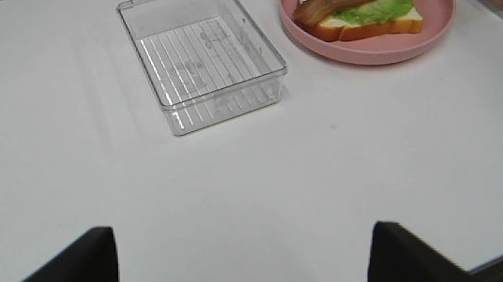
Question: How far is the ribbed tray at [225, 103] from the end of the gripper fingers in cm? Leave out the unit.
Answer: 35.0

